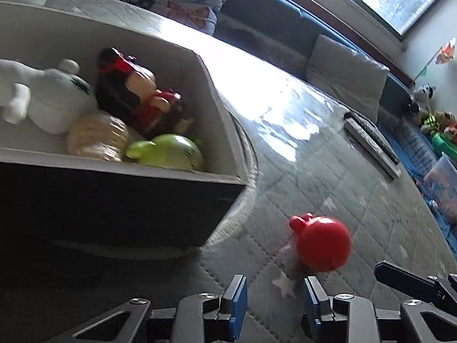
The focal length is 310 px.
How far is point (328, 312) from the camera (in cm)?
10.9
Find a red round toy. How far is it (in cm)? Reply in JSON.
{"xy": [323, 239], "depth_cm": 24.8}
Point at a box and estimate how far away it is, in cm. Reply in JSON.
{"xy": [52, 202], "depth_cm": 12.9}
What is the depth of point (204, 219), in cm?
19.3
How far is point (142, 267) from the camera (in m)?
0.18
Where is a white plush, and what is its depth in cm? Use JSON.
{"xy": [52, 98], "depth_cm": 16.3}
